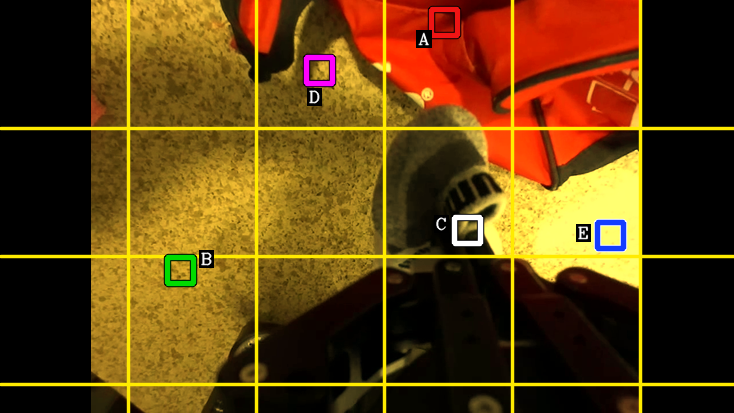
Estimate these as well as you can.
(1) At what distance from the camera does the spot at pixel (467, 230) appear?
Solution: I'd say 5.9 inches.
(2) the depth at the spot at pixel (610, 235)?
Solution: Looks like 15.5 inches.
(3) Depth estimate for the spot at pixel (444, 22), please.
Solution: Somewhere near 9.9 inches.
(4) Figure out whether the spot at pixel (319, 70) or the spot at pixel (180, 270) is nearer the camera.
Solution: The spot at pixel (319, 70) is in front.
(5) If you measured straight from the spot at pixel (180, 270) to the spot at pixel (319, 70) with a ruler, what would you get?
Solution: I'd say 10.1 inches.
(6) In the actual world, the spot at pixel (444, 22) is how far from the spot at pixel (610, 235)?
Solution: It comes to 10.8 inches.
